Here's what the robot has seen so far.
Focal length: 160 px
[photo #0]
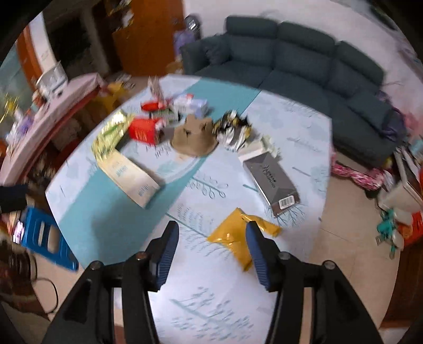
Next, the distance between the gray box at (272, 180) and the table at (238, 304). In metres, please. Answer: 0.203 metres
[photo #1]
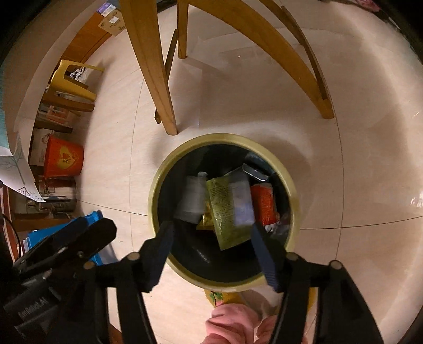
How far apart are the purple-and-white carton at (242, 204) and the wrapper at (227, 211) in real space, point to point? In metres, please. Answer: 0.037 metres
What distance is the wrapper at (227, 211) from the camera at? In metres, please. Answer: 0.338 metres
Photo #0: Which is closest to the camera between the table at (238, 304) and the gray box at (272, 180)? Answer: the table
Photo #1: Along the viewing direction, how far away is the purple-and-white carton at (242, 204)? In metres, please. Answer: 0.325 metres
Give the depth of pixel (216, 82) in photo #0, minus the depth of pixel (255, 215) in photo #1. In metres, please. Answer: 0.176 metres
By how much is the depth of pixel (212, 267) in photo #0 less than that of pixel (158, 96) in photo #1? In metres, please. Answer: 0.064 metres
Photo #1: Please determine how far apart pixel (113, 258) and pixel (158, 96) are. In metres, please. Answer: 0.853 metres
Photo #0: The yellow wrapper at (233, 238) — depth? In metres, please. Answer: 0.223 metres
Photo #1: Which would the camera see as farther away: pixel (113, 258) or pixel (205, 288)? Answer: pixel (113, 258)
